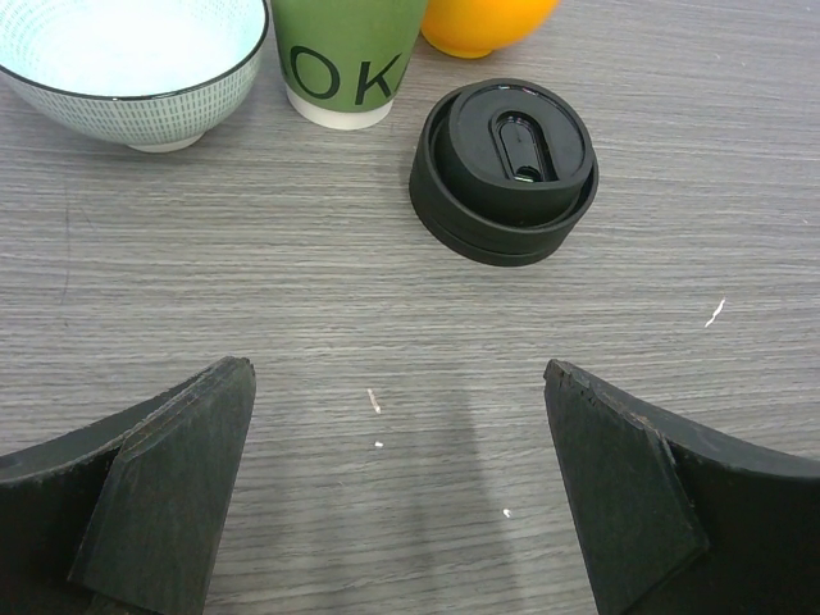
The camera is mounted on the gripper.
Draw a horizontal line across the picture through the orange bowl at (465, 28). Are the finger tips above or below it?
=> below
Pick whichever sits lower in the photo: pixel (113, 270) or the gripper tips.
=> the gripper tips
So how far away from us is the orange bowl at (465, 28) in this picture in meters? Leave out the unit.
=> 0.282
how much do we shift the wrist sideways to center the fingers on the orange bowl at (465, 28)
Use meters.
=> 0.036 to the right
